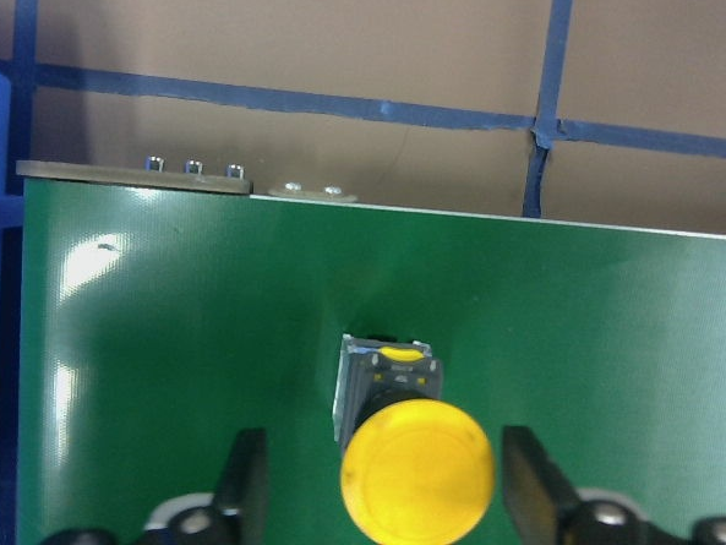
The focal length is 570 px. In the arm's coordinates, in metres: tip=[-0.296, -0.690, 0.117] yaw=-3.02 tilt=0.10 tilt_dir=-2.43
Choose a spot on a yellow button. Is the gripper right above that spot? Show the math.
Yellow button: pixel (416, 477)
Where the gripper would land: (381, 456)
Gap right in the image ≈ 0.008 m
Gap up in the image ≈ -0.002 m
Image right, in the arm's axes = (cos(yaw), sin(yaw)) = (cos(-3.02), sin(-3.02)) = (-0.993, -0.121)
Image up, in the arm's axes = (-sin(yaw), cos(yaw)) = (0.121, -0.993)
Move = gap right × image right + gap up × image up = 0.008 × (-0.993, -0.121) + (-0.002) × (0.121, -0.993) = (-0.008, 0.001) m
Target = tip + move = (-0.296, -0.690) + (-0.008, 0.001) = (-0.304, -0.689) m
Length of the move = √((-0.008)² + 0.001²) = 0.008 m
Lined up (within 0.02 m)? 0.008 < 0.02, so yes
